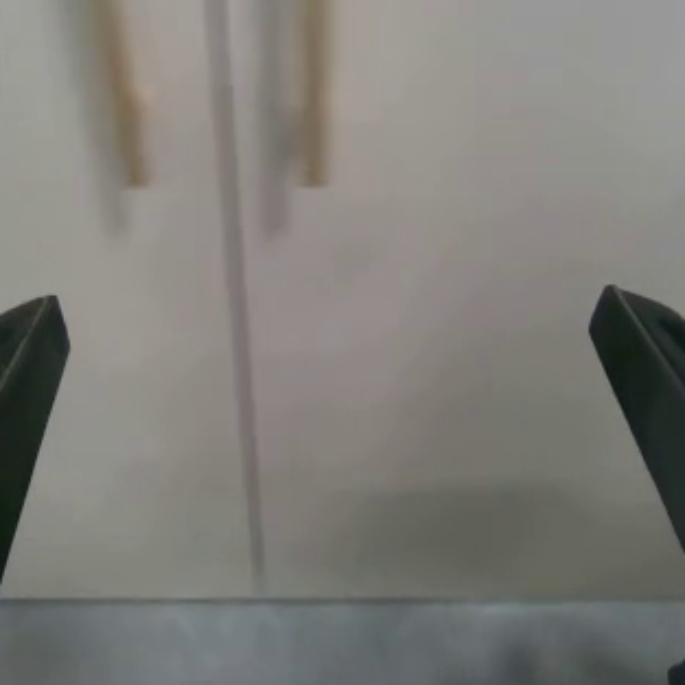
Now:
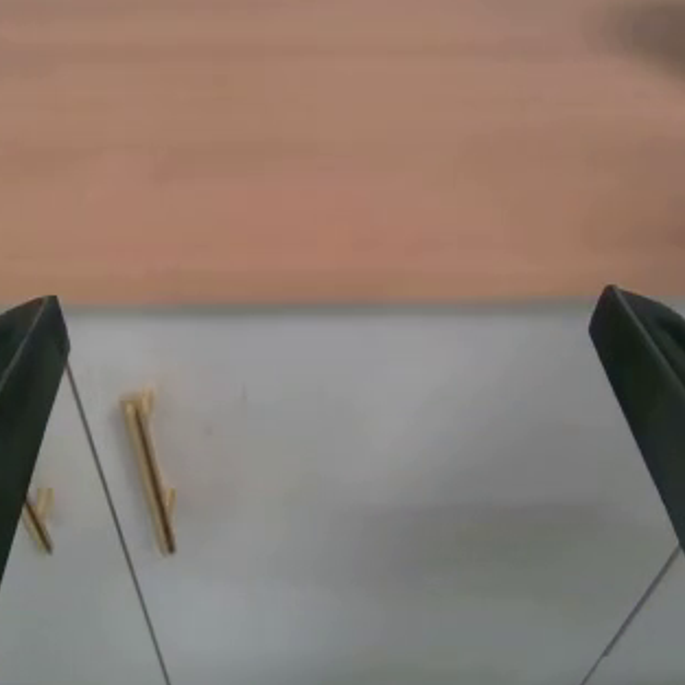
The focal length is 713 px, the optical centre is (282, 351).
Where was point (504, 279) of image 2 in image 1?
out of view
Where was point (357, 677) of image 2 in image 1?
[481, 516]
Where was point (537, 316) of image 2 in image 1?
out of view
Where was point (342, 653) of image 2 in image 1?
[474, 464]
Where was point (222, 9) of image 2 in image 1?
out of view
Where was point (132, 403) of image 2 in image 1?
out of view
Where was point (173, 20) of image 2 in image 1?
out of view
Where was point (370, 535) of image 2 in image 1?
[581, 183]
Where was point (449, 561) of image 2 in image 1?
[673, 252]
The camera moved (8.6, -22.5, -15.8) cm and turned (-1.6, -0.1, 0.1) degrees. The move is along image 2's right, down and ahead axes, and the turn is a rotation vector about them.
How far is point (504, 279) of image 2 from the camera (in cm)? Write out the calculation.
Match in image 1: out of view, so can't triangulate
Depth by eye ~ 32.0 cm
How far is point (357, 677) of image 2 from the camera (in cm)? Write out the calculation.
Match in image 1: (481, 516)
Lens distortion: small
Corrected for the turn = (481, 516) rotated by (1.6, 0.1, -0.1) degrees = (481, 495)
Shift in y = 495 - 677 = -182 px
Pixels from centre = 495 - 351 = 144 px
Depth = (focal length * move down - pixels from centre * move ahead) / shift = (713 * (-22.5) - 144 * (-15.8)) / (-182) = (-16042.5 - (-2275.2)) / (-182) = -13767.3 / (-182) = 75.6 cm
